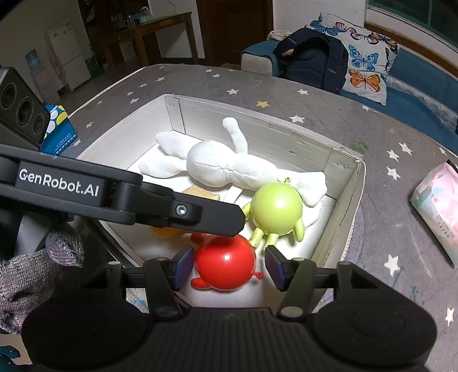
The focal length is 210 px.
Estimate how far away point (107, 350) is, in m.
0.035
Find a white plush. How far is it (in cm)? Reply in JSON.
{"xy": [210, 162], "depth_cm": 21.5}
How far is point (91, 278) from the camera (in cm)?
6.9
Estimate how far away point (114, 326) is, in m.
0.044
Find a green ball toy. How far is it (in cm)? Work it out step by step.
Position in the image: (274, 208)
Opposite edges: (267, 183), (278, 237)
Apparent size = √((278 - 267)² + (237 - 183)²) = 55 px
Actual size ≈ 4.8 cm
Depth = focal length · actual size / apparent size = 210 · 4.8 / 55 = 18.3 cm
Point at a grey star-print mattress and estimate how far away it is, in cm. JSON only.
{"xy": [393, 244], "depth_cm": 18.6}
